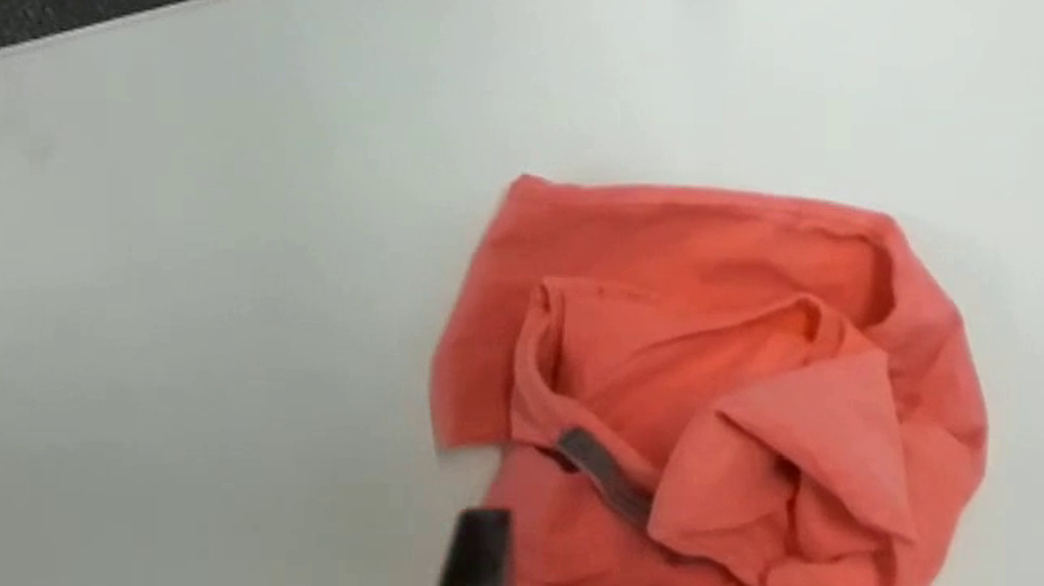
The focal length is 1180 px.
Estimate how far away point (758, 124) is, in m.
0.443
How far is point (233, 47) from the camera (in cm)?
42.1
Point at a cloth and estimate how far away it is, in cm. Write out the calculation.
Position in the image: (704, 358)
Opposite edges: (497, 475), (962, 509)
Span in the image = √((962 - 497)² + (509 - 475)²) = 466 px
Actual span ≈ 17.5 cm
Depth = focal length × actual span / span in the image = 1180 × 17.5 / 466 = 44.3 cm
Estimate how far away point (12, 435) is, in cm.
46.3
